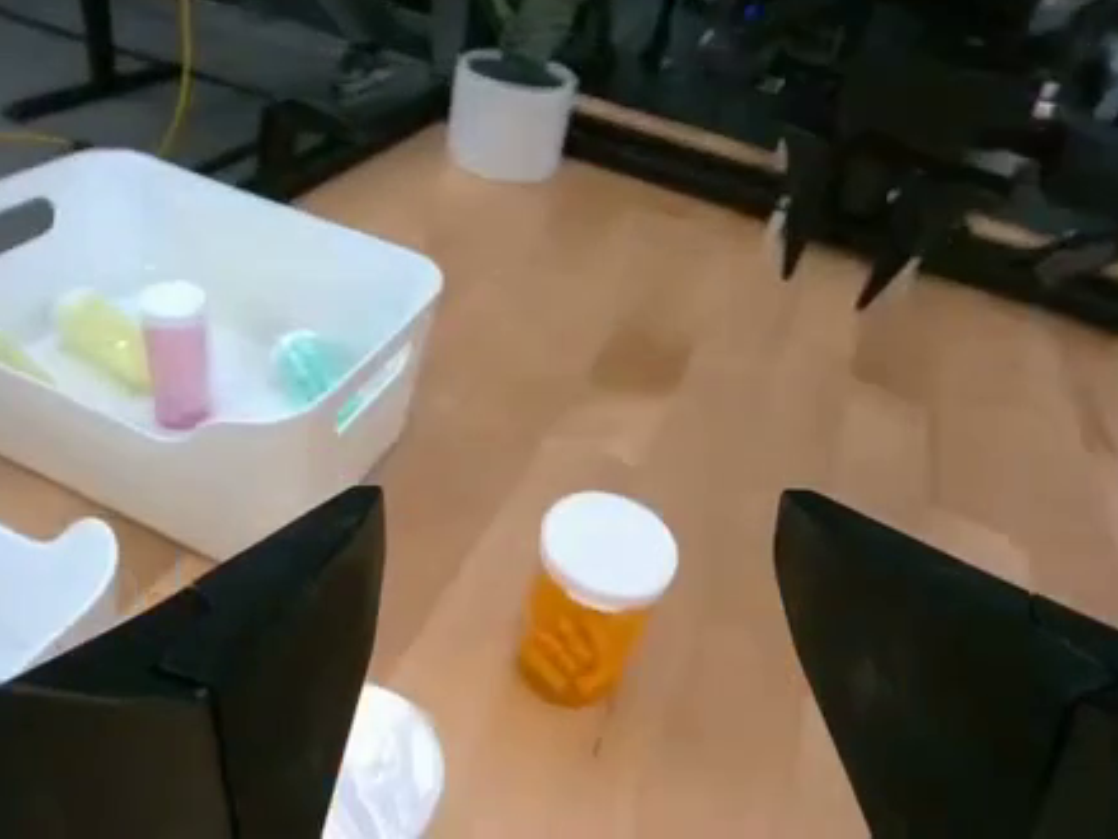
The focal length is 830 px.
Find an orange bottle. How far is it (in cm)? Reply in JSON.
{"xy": [611, 558], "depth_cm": 25.7}
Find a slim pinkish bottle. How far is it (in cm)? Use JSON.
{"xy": [171, 301], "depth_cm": 32.6}
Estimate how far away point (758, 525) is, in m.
0.380
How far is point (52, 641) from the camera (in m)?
0.187
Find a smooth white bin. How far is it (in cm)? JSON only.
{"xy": [222, 481], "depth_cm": 28.0}
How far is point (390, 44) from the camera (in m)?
2.836
